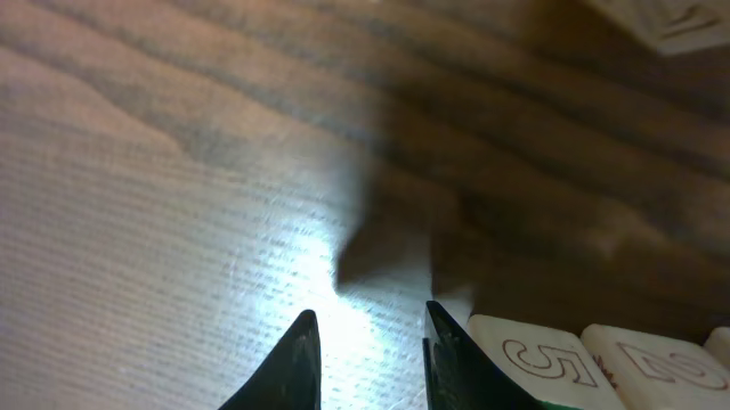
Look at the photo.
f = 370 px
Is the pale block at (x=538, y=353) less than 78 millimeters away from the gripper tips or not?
Yes.

